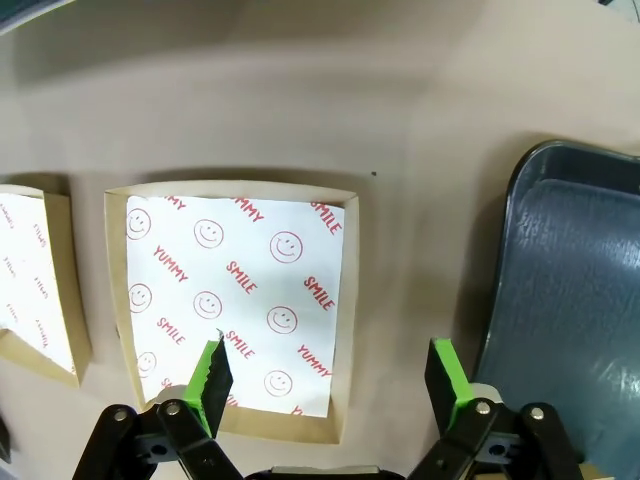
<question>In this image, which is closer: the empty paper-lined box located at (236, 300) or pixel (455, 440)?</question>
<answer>pixel (455, 440)</answer>
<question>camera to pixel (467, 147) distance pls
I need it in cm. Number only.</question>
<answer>17.1</answer>
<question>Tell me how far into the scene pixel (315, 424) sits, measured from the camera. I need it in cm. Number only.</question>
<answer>20.2</answer>
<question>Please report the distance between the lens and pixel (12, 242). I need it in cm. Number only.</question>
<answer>21.4</answer>
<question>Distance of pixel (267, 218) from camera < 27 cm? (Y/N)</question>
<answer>Y</answer>
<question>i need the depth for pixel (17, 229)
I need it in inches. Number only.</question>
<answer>8.3</answer>
